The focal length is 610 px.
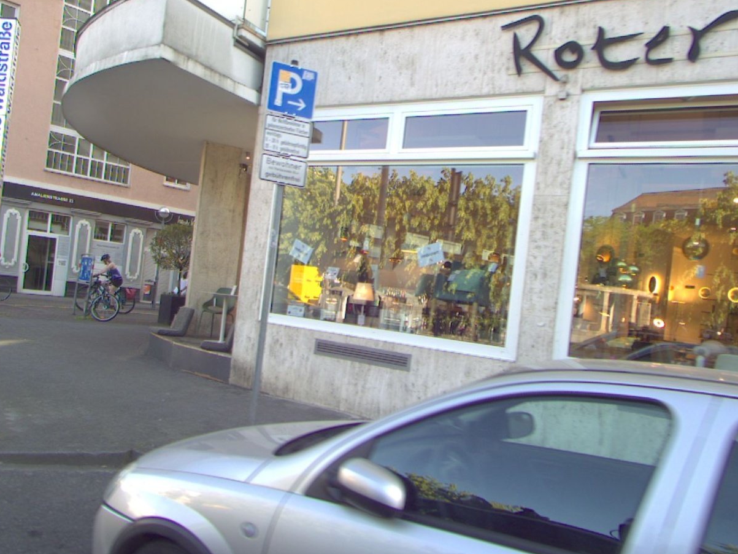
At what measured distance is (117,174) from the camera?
77.9 ft

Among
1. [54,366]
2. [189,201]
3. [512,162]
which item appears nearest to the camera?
[512,162]

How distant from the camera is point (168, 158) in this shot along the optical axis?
12234mm

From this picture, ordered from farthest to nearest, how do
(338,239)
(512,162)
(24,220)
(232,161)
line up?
(24,220)
(232,161)
(338,239)
(512,162)

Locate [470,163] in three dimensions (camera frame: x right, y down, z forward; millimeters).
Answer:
(1061, -1152, 6480)

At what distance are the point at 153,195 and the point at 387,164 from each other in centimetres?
1995

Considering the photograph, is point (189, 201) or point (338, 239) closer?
point (338, 239)

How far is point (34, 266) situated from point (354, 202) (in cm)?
2194

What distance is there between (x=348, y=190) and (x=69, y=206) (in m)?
17.1

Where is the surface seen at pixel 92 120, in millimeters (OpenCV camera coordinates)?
(-4512, -2456, 9782)

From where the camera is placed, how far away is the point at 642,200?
32.8 feet

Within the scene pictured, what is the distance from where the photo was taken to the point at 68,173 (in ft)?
74.1

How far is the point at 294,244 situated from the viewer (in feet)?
26.4

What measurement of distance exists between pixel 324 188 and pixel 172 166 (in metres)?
5.74

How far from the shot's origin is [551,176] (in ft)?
19.9

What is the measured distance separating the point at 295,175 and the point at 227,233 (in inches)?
216

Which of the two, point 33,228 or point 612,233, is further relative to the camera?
point 33,228

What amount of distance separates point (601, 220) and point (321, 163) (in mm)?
6053

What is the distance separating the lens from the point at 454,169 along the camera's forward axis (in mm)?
6851

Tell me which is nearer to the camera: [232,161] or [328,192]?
[328,192]

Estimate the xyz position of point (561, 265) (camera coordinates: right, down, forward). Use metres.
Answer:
(1.86, -0.10, 5.96)

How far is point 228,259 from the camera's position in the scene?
1036cm

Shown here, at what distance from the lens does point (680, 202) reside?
9920 millimetres
